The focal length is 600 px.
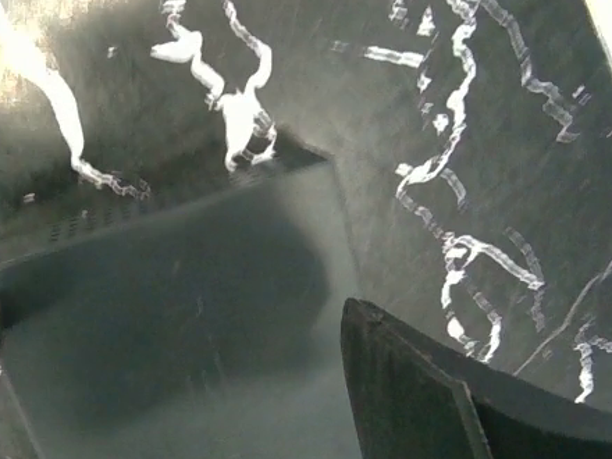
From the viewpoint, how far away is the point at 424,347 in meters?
0.113

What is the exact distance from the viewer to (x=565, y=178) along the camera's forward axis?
21.4 cm

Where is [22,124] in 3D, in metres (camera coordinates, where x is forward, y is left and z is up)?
(0.155, 0.077, 0.029)

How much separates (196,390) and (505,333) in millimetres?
116

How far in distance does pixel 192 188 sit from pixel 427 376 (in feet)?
0.296

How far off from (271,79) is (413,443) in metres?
0.109

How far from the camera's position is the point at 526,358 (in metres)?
0.230

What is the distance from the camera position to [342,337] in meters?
0.151

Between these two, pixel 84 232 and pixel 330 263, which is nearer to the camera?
pixel 84 232

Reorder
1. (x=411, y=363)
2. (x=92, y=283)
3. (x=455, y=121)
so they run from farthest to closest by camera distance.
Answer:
1. (x=455, y=121)
2. (x=92, y=283)
3. (x=411, y=363)

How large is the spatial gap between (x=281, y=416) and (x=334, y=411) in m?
0.016

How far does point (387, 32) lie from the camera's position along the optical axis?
0.596 feet

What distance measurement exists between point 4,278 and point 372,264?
113 mm

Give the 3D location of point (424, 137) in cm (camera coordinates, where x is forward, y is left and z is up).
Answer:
(19.4, -3.5, 2.8)

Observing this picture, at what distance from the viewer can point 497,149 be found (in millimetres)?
204

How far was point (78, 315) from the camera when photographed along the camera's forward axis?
0.147m

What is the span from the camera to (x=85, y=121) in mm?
160

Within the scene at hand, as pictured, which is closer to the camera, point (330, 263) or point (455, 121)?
point (330, 263)

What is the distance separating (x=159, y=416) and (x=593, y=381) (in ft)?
0.543

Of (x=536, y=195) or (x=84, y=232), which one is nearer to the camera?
(x=84, y=232)

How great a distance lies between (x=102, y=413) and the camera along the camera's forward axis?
157 mm

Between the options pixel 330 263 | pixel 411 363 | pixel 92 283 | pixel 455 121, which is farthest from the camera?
pixel 455 121

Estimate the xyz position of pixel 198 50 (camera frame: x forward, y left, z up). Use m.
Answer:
(0.165, 0.030, 0.049)
